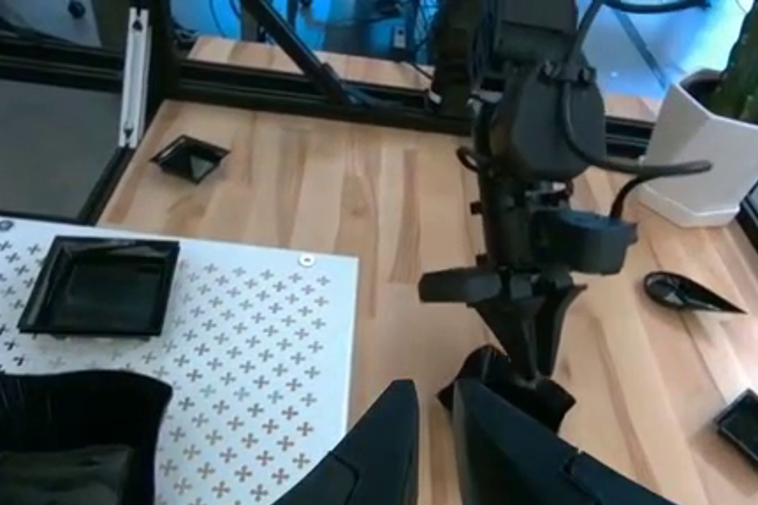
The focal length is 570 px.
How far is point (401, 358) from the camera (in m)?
0.496
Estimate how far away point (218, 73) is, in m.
0.752
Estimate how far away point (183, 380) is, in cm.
27.3
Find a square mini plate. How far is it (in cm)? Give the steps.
Position in the image: (101, 291)
Edges: (36, 284), (169, 290)
Size in pixels = √((169 - 36)² + (290 - 284)²) = 133 px
True size ≈ 6.3 cm
Distance = focal length · true size / size in pixels = 570 · 6.3 / 133 = 27.0 cm
